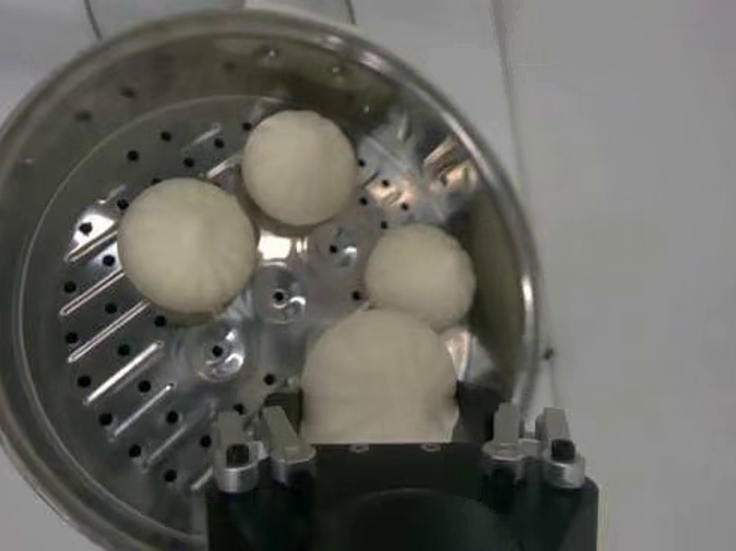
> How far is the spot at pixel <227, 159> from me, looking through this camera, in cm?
32.6 cm
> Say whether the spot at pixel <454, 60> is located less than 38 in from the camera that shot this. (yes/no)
yes
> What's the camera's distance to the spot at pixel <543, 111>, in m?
0.604 m
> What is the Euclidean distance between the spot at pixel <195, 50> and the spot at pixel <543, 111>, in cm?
45.4 cm
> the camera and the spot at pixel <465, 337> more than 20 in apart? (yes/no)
no
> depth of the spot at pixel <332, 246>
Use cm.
32.7 cm
